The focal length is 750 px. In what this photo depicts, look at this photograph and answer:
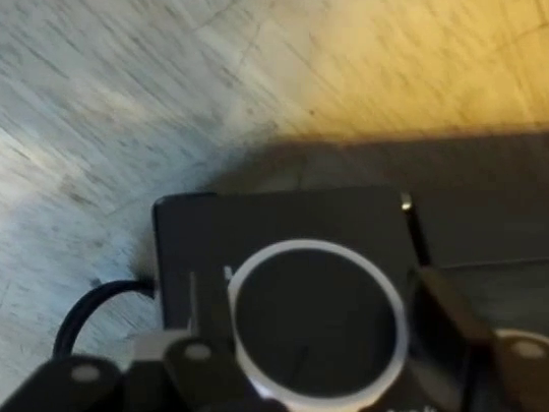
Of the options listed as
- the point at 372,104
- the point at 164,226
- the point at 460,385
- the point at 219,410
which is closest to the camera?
the point at 219,410

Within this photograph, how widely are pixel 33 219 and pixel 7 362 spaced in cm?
9.8

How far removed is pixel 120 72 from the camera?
210 millimetres

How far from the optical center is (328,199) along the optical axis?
22.2cm

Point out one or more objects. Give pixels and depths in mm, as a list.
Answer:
- bottom knob (322,320): 182 mm

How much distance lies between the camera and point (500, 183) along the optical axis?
27.8 cm

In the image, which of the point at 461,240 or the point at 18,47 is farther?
the point at 461,240

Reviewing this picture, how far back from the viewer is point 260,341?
0.179 metres

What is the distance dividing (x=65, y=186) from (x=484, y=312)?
0.441ft

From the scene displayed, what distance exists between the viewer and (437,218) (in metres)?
0.233

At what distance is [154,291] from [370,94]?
11.3 centimetres

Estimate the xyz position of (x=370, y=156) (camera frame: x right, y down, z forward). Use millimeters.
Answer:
(31, -17, 255)

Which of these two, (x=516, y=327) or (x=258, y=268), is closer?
(x=258, y=268)

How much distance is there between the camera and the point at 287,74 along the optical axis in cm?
22.2

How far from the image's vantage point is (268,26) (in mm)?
209

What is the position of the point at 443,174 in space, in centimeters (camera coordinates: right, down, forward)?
(5.8, -1.1, 26.9)

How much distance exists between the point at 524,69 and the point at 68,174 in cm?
14.5

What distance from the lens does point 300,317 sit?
7.18 inches
